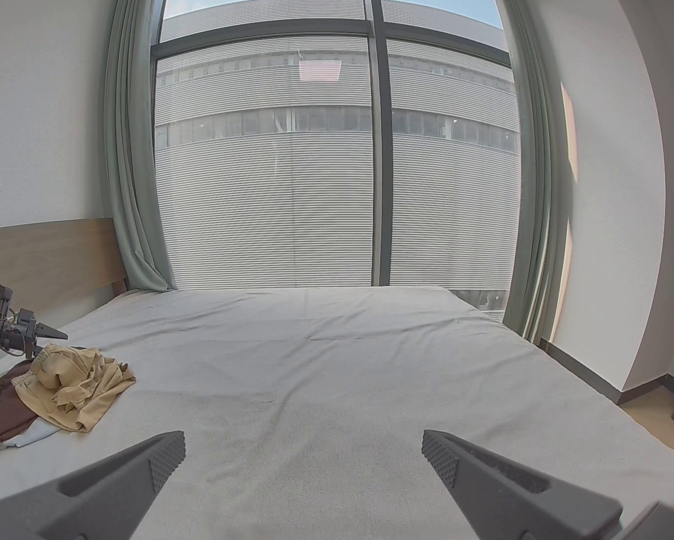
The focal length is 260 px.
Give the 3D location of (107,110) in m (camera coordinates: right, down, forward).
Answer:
(-1.309, -1.022, 1.039)

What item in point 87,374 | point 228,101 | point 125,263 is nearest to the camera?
point 87,374

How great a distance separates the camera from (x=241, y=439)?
370 millimetres

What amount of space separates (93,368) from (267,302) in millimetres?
785

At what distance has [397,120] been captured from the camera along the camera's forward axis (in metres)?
1.404

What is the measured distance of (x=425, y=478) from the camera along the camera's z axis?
0.306 metres

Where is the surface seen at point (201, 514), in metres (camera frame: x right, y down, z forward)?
(-0.177, 0.329, 0.220)

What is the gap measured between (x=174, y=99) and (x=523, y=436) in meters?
2.175

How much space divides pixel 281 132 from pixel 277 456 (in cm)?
159.1

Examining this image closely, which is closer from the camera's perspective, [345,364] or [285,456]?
[285,456]

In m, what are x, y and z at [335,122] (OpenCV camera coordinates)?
(0.009, -0.899, 1.472)

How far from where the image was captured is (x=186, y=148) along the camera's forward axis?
1.359 meters

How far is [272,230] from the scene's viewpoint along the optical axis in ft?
4.982

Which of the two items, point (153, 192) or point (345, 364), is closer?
point (345, 364)

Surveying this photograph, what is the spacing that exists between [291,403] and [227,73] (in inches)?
72.48

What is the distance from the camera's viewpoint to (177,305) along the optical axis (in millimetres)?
1078

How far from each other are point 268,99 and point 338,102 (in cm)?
42.2

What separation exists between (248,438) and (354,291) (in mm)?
1060

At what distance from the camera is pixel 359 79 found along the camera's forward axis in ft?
4.730

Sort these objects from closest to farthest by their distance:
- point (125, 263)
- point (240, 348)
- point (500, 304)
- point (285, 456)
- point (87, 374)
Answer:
point (285, 456) < point (87, 374) < point (240, 348) < point (125, 263) < point (500, 304)

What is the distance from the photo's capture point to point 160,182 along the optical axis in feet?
4.455

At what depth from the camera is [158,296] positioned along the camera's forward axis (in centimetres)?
121.2
